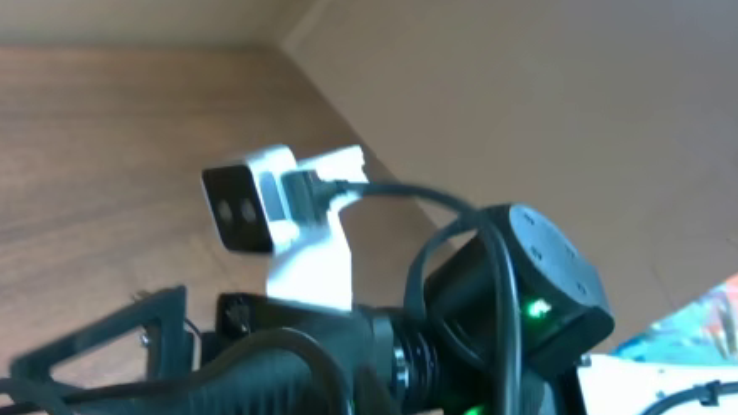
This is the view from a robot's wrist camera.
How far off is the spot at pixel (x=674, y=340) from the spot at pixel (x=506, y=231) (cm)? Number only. 227.9
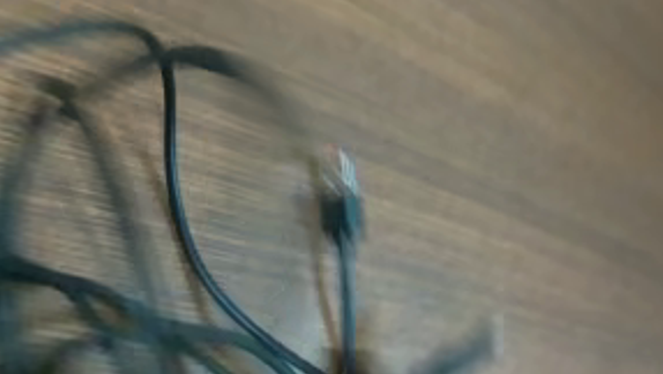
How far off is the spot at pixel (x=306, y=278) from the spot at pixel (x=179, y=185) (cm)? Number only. 5.9
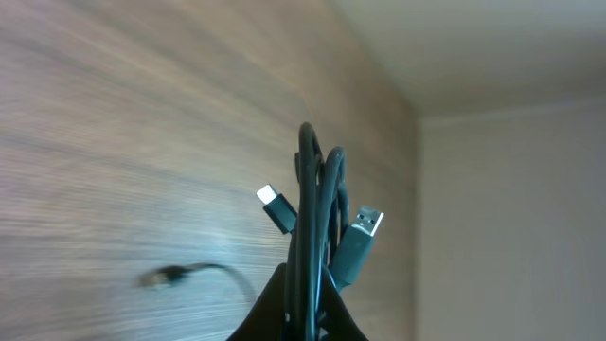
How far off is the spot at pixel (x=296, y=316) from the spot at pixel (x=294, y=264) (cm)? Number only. 1.3
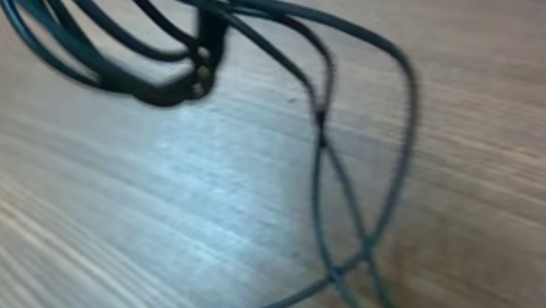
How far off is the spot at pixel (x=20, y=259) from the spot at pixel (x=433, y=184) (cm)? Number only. 25.7
